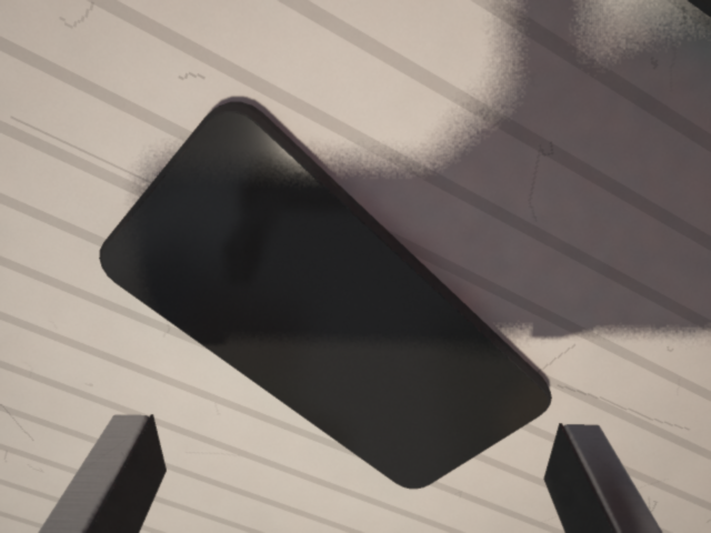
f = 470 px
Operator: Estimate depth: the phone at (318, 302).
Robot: Relative to the camera, the phone at (318, 302) sits at a depth of 16.0cm.
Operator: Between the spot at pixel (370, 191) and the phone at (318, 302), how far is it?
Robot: Measured in 3D, the distance from the phone at (318, 302) to the spot at pixel (370, 191) is 4.1cm.
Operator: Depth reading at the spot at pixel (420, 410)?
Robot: From where the picture was taken, the spot at pixel (420, 410) is about 18.1cm away.
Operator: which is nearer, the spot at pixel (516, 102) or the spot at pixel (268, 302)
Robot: Looking at the spot at pixel (516, 102) and the spot at pixel (268, 302), the camera sits closer to the spot at pixel (516, 102).
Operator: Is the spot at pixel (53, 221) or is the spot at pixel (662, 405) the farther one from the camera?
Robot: Of the spot at pixel (53, 221) and the spot at pixel (662, 405), the one farther from the camera is the spot at pixel (662, 405).
